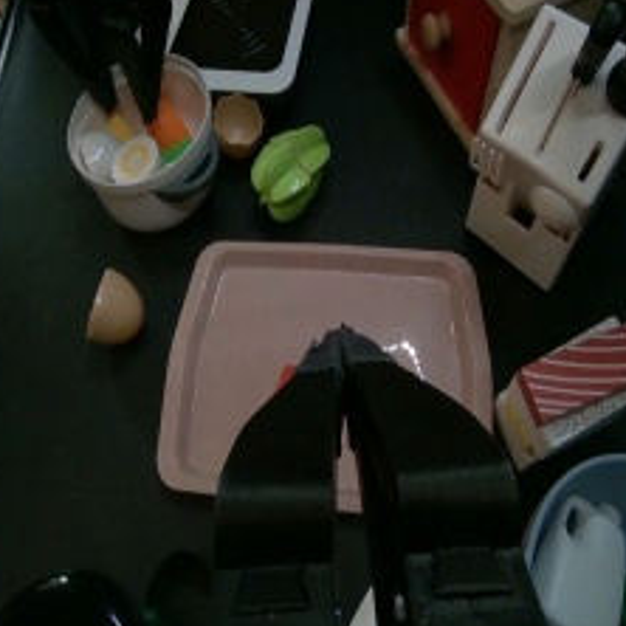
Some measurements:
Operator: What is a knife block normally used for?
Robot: It is used for storing kitchen knives safely.
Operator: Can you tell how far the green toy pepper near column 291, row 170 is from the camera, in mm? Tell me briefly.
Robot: 332 mm or so.
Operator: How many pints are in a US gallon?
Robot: There are 8 pints in a US gallon.
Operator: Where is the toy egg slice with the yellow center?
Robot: It is in the white bucket at the upper left.
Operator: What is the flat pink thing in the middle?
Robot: A tray
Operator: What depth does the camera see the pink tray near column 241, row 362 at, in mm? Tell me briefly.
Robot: 308 mm from the camera.
